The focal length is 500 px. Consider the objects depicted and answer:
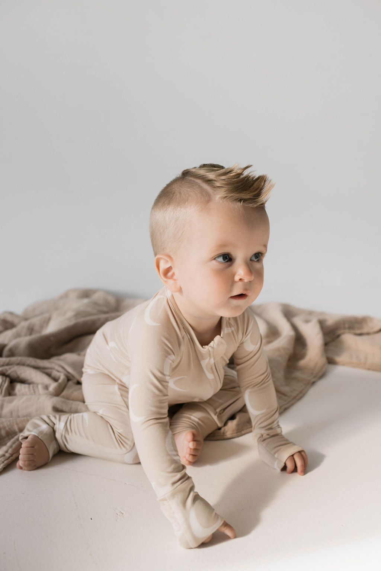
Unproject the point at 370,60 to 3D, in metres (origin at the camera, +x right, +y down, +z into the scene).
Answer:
(0.62, -0.78, 1.73)

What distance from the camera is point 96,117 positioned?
6.31 feet

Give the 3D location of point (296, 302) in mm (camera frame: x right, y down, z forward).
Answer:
(415, 67, 1963)

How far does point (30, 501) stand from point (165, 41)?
160cm

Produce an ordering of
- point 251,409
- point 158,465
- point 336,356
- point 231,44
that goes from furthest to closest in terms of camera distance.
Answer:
point 231,44
point 336,356
point 251,409
point 158,465

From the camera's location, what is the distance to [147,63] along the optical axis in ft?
6.12

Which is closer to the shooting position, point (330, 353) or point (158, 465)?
point (158, 465)

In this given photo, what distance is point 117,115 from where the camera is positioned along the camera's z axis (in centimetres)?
191

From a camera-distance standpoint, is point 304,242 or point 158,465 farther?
point 304,242

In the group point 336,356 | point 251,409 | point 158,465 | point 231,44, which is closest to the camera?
point 158,465

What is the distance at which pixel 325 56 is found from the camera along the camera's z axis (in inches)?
69.1

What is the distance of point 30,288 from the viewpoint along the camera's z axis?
2072 millimetres

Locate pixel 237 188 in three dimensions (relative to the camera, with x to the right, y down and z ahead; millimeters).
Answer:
(76, -159, 819)

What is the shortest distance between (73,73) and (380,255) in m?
1.36

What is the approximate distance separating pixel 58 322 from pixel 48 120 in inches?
31.9

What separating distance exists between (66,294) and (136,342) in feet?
3.86

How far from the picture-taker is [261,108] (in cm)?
184

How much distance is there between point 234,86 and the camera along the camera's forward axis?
183cm

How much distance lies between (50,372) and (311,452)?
2.39 feet

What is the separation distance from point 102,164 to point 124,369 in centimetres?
112

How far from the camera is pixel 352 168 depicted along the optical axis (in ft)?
6.07

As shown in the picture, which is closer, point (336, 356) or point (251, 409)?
point (251, 409)

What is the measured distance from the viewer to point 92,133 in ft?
6.36
